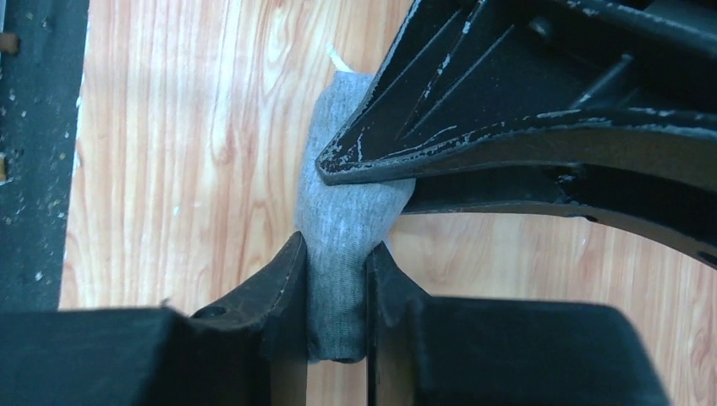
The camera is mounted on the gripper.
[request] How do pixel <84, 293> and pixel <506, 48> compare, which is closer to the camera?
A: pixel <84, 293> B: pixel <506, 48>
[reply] B
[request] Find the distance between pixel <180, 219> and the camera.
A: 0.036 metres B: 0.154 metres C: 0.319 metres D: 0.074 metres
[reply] B
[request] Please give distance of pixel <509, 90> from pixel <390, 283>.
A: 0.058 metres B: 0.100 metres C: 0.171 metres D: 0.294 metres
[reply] A
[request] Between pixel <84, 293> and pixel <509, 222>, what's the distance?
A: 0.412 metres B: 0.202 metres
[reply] B
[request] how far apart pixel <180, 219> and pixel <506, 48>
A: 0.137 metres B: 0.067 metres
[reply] A
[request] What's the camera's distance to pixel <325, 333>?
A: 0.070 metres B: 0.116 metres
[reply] B
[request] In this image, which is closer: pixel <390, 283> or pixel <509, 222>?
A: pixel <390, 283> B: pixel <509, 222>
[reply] A
